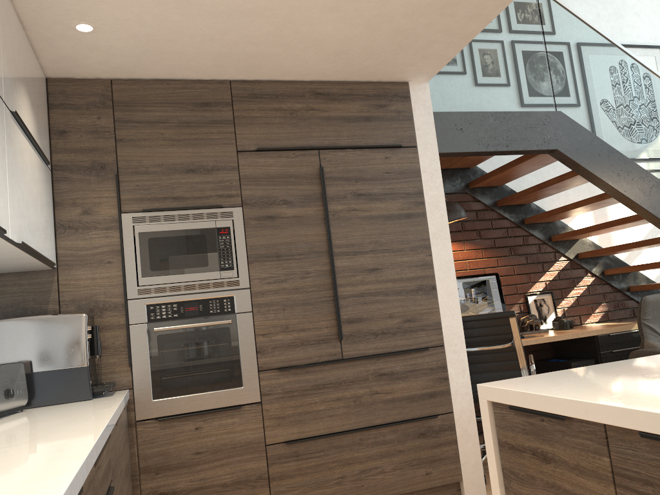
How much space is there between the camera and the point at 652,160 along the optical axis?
13.4 feet

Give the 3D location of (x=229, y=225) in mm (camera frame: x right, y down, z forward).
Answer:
(-521, -115, 2954)

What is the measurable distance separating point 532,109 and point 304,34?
6.19 ft

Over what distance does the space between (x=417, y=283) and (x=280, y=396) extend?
973 millimetres

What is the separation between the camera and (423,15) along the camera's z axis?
2624 millimetres

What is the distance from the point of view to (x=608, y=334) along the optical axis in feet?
14.5

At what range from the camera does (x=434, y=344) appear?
3174 millimetres

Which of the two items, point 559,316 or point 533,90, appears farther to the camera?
point 559,316

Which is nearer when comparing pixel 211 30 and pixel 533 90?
pixel 211 30

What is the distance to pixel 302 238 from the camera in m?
3.05

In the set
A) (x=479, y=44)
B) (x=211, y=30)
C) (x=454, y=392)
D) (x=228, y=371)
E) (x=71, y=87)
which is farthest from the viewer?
(x=228, y=371)

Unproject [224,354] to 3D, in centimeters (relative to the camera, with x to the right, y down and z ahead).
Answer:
(-89, 90, 483)

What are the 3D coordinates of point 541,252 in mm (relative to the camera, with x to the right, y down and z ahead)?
(1870, 43, 5064)

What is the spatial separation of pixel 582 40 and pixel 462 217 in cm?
149

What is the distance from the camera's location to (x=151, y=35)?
2528mm

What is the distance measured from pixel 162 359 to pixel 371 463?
2.40 m

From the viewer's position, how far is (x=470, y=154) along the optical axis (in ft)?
12.0

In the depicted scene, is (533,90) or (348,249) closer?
(348,249)

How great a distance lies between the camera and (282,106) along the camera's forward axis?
123 inches

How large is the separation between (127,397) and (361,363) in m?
1.18

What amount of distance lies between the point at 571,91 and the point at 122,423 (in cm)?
350

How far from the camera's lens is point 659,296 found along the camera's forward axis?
12.0 feet

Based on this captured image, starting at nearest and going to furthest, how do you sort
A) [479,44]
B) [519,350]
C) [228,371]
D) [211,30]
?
[211,30], [519,350], [479,44], [228,371]
